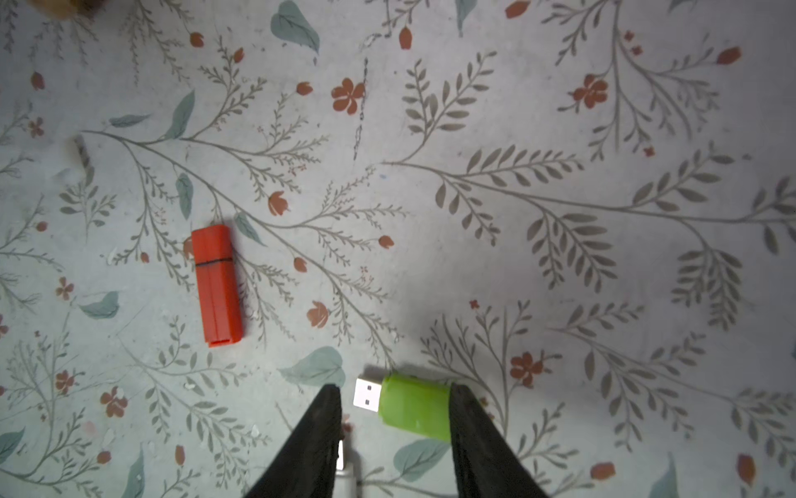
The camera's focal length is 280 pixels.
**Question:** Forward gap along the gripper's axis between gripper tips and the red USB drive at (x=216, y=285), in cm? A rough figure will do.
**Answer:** 5

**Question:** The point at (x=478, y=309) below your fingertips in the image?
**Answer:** no

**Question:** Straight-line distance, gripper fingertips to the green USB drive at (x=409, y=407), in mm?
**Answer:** 31

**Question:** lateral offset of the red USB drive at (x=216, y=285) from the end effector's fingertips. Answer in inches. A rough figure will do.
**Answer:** 4 left

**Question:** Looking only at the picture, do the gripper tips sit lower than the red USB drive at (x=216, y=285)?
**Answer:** yes

